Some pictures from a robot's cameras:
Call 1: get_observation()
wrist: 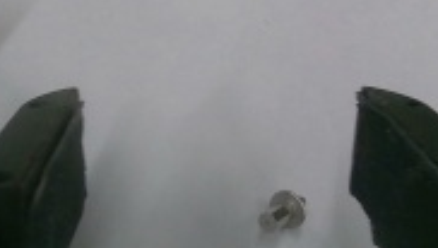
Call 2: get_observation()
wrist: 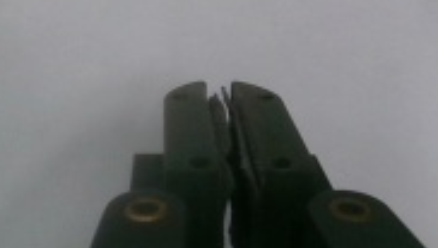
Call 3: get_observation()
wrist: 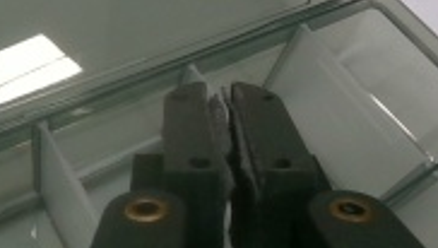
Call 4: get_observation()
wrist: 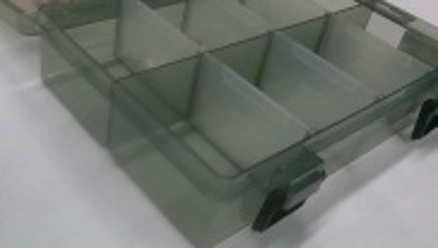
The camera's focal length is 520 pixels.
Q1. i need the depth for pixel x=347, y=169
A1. 257 mm

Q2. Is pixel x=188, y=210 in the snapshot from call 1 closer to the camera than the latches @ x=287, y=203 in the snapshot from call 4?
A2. yes

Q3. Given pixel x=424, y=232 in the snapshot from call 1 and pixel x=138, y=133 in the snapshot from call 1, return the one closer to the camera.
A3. pixel x=424, y=232 in the snapshot from call 1

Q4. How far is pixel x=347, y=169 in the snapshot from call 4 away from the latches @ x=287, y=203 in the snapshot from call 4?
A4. 66 mm

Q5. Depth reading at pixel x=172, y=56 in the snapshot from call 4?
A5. 248 mm

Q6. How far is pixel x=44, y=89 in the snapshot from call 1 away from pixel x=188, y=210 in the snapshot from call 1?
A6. 49 mm

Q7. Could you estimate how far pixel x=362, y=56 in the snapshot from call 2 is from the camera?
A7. 148 mm

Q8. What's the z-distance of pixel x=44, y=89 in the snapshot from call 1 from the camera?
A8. 133 mm

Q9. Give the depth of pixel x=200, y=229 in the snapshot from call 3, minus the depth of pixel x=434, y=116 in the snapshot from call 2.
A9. -69 mm

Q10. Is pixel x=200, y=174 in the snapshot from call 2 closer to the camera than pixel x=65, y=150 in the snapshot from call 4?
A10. yes

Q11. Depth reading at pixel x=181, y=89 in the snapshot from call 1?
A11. 144 mm

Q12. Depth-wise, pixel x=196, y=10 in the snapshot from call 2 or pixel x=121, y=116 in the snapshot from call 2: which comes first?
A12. pixel x=121, y=116 in the snapshot from call 2

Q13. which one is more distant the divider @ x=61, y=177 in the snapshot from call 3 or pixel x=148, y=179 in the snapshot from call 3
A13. the divider @ x=61, y=177 in the snapshot from call 3

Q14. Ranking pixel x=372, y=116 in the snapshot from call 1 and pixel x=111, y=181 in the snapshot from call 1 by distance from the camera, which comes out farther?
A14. pixel x=111, y=181 in the snapshot from call 1

